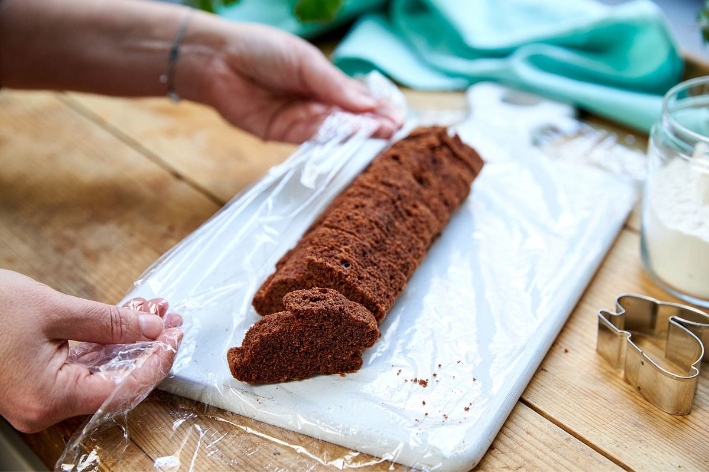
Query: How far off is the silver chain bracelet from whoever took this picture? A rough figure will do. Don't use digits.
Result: sixty-five centimetres
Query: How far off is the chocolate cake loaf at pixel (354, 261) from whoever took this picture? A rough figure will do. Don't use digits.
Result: fifty-one centimetres
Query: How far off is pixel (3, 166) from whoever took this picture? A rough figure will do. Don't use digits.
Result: sixty-five centimetres
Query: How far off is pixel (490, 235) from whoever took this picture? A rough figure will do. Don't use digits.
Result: fifty-eight centimetres
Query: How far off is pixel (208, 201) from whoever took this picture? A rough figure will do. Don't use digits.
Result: sixty-three centimetres
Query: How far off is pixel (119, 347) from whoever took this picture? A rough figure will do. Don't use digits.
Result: forty-eight centimetres
